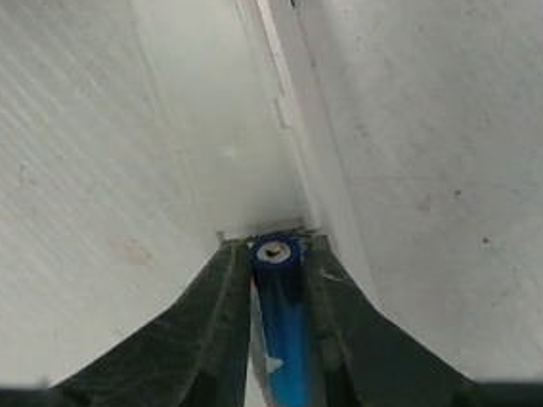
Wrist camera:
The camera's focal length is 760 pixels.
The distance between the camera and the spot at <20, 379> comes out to 0.216 meters.
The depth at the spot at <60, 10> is 0.166 meters.
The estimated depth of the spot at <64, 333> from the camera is 0.205 meters.
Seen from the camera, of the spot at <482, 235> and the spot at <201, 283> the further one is the spot at <482, 235>.
